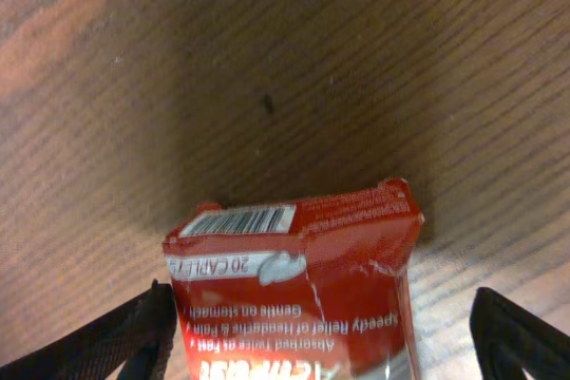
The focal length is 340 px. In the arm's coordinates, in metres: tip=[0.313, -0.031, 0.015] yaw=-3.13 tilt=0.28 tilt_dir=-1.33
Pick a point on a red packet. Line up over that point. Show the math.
Red packet: at (287, 268)
Going straight down, the gripper lands at: (322, 314)
Offset right in the picture ≈ -0.008 m
Offset up in the picture ≈ 0.018 m
Picture right, in the arm's axes = (cos(yaw), sin(yaw)) = (cos(-3.13), sin(-3.13)) = (-1.000, -0.012)
Picture up, in the arm's axes = (-sin(yaw), cos(yaw)) = (0.012, -1.000)
Move = offset right × picture right + offset up × picture up = -0.008 × (-1.000, -0.012) + 0.018 × (0.012, -1.000) = (0.008, -0.018) m
New position = tip + move = (0.313, -0.031) + (0.008, -0.018) = (0.321, -0.049) m
Length of the move = √(0.008² + (-0.018)²) = 0.01970 m
Already lined up (within 0.02 m)? 0.01970 < 0.02, so yes
